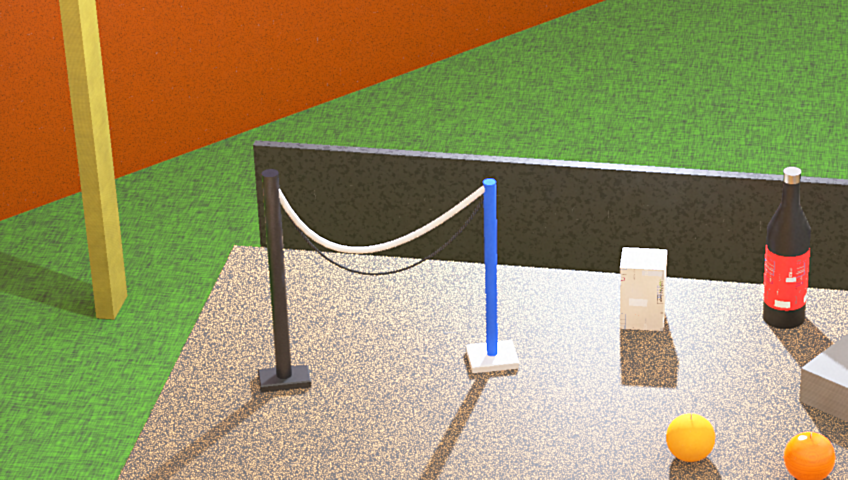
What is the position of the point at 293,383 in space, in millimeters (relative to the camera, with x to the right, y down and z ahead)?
(-225, 248, 4074)

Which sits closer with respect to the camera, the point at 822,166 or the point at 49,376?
the point at 49,376

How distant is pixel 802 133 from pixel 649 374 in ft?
8.780

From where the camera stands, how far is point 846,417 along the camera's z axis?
3948mm

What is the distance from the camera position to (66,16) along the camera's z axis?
17.924ft

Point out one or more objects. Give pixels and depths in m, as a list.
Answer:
- bottle (787, 258): 4.127 m

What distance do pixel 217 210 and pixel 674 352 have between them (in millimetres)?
2428

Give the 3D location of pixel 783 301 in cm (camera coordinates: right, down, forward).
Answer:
(63.6, 10.9, 417.3)

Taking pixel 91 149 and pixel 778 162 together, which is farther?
pixel 778 162

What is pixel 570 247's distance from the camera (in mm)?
4620

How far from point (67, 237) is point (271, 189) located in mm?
2454

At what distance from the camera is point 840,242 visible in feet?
14.770

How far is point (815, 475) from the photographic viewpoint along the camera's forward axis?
3.775m

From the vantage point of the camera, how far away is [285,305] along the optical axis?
13.165 feet

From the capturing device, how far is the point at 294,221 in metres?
3.939

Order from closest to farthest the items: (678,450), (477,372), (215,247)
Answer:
(678,450)
(477,372)
(215,247)

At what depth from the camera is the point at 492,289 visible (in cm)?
405.5

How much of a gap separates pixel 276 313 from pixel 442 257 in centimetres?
73.7
